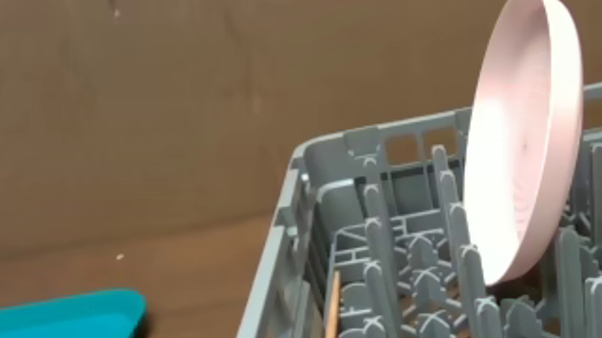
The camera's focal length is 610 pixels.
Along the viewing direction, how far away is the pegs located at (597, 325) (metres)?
0.26 m.
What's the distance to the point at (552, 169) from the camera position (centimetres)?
28 cm.
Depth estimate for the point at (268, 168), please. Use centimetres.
64 cm.
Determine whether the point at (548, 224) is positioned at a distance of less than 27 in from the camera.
Yes.
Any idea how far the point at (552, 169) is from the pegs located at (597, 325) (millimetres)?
77 mm.
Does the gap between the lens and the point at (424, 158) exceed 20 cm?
Yes.
